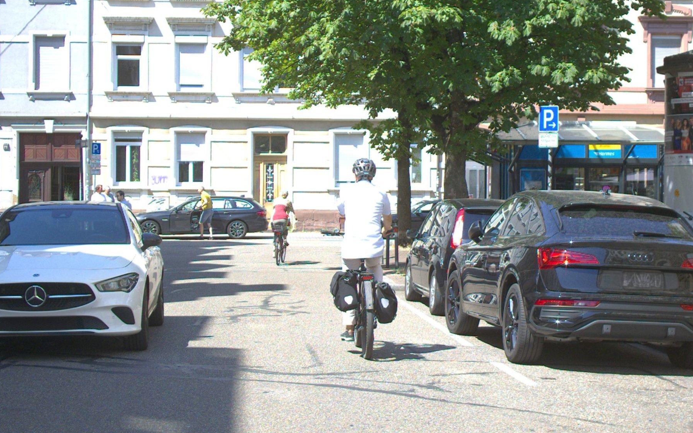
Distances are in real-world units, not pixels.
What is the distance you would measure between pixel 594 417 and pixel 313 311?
9.00 meters

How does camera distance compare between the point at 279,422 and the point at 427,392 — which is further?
the point at 427,392

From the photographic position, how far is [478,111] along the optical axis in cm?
2420

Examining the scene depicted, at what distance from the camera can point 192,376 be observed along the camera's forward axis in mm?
10774

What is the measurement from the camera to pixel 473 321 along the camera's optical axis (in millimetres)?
14819

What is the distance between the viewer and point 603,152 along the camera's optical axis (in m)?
31.8

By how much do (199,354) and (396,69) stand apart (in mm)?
15283

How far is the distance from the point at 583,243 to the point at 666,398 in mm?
1729

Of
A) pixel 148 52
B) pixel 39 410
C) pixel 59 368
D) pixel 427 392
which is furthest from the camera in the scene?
pixel 148 52

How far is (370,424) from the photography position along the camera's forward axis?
28.3ft

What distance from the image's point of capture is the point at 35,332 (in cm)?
1187

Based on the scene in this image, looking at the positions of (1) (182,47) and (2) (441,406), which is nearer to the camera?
(2) (441,406)

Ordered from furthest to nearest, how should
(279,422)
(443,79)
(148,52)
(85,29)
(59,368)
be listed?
(148,52) → (85,29) → (443,79) → (59,368) → (279,422)

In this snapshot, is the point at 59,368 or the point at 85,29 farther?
the point at 85,29

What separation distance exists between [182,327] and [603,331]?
5.52 m

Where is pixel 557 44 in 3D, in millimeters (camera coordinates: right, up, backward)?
(3641, 2953, -22927)

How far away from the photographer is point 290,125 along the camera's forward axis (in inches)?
1989

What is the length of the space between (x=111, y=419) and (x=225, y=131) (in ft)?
138

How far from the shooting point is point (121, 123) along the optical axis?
5012 centimetres

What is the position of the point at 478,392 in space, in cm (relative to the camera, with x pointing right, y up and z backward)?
(101, -134, -1015)

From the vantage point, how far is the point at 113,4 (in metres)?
50.0

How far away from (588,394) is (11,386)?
4.49m

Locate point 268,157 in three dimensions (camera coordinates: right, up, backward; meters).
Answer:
(-2.99, 2.25, -50.66)
